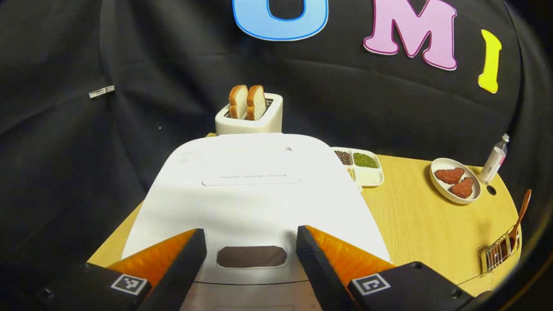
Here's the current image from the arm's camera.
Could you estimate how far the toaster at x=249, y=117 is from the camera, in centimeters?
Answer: 43.3 centimeters
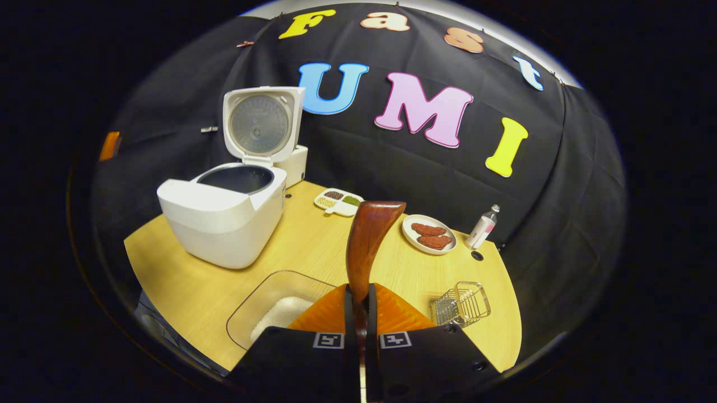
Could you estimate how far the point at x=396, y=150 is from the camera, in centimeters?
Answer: 69.2 centimeters
